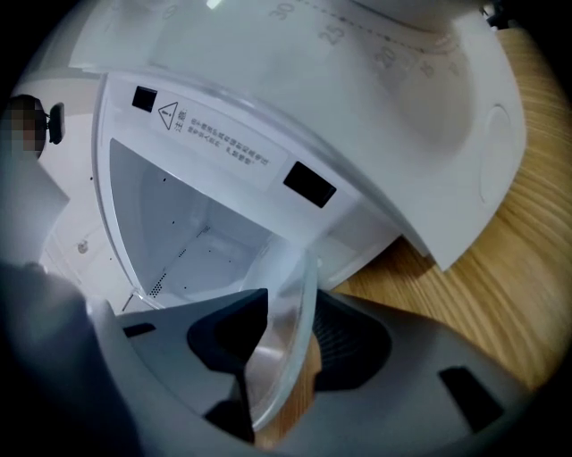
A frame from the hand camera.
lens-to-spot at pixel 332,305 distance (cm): 7.1
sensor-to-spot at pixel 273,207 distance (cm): 6.4
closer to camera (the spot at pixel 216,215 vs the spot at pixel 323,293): spot at pixel 323,293
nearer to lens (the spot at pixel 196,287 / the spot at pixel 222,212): spot at pixel 196,287
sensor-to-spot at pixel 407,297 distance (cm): 6.2
